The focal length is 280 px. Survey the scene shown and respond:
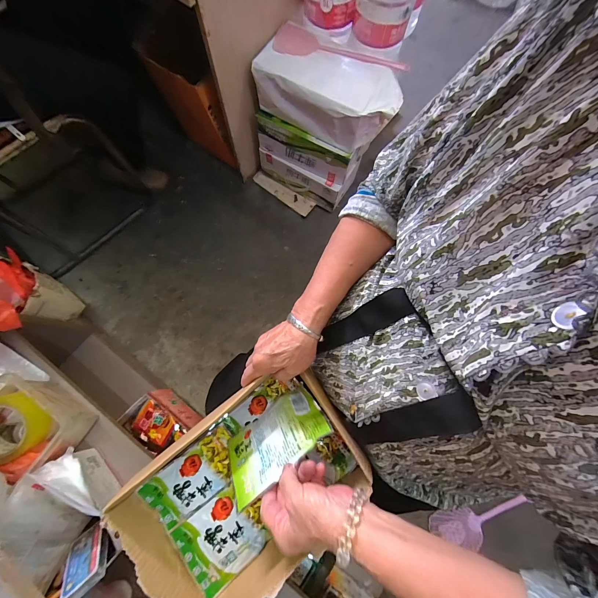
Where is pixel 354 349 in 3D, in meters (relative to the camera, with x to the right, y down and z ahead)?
(0.066, 0.059, 0.332)

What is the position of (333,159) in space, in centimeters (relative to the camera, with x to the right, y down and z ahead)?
(11.8, -47.4, 96.2)

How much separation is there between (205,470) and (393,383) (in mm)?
321

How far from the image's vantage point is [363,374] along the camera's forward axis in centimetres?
31.3

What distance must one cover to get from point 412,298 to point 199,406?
924mm

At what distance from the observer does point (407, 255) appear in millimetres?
268

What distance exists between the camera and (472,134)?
213 mm

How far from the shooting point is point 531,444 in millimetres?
200

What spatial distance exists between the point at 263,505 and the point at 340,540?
0.109 m

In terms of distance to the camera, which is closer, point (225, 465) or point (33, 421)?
point (225, 465)

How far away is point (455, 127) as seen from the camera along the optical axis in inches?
8.86

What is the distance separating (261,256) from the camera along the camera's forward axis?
1134mm

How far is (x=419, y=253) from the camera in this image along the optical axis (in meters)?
0.253

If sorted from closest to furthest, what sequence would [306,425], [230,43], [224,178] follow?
[306,425] < [230,43] < [224,178]

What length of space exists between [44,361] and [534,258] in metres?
0.845

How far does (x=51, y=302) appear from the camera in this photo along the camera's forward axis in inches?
32.86

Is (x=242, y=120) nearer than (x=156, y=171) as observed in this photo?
Yes

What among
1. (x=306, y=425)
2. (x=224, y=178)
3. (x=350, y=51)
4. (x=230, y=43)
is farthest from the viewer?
(x=224, y=178)

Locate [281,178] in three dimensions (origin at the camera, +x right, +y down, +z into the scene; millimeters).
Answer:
(-73, -506, 1184)

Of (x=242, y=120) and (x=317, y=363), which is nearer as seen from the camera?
(x=317, y=363)

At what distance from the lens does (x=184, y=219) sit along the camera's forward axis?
1.189m

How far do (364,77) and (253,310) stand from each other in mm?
808

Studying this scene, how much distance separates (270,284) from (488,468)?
0.907m
